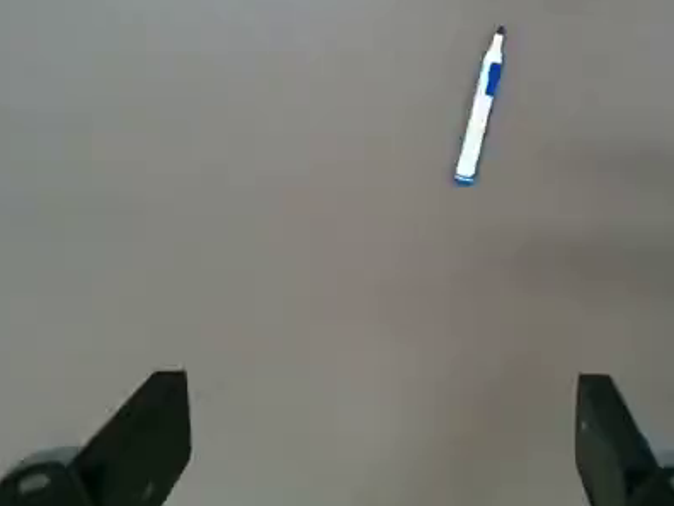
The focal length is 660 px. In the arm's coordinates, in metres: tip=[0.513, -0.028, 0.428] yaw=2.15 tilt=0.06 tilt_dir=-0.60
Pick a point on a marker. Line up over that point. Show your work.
Marker: at (492, 58)
Where the gripper would land: (448, 154)
Offset right in the image ≈ 0.038 m
Offset up in the image ≈ 0.082 m
Image right, in the arm's axes = (cos(yaw), sin(yaw)) = (cos(2.15), sin(2.15)) = (-0.547, 0.837)
Image up, in the arm's axes = (-sin(yaw), cos(yaw)) = (-0.837, -0.547)
Move = offset right · image right + offset up · image up = 0.038 · (-0.547, 0.837) + 0.082 · (-0.837, -0.547) = (-0.089, -0.013) m
New position = tip + move = (0.513, -0.028) + (-0.089, -0.013) = (0.424, -0.041) m
Length of the move = √((-0.089)² + (-0.013)²) = 0.090 m
Lined up before the move (within 0.02 m)? 0.090 ≥ 0.02, so no
